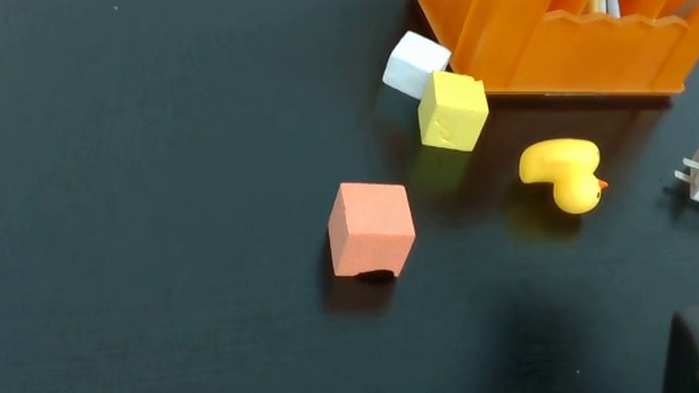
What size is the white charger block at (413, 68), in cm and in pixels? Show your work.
Physical size: about 4.2 cm
Opposite edges: (402, 92), (428, 40)
Apparent size = sqrt((428 - 402)^2 + (92 - 40)^2) = 58 px
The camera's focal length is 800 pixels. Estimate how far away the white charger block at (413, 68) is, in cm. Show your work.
Depth = focal length * physical size / apparent size = 800 * 4.2 / 58 = 57.9 cm
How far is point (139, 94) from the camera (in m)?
0.49
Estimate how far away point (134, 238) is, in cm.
41.5
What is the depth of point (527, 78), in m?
0.59
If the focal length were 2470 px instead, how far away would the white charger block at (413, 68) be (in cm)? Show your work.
Depth = focal length * physical size / apparent size = 2470 * 4.2 / 58 = 178.9 cm
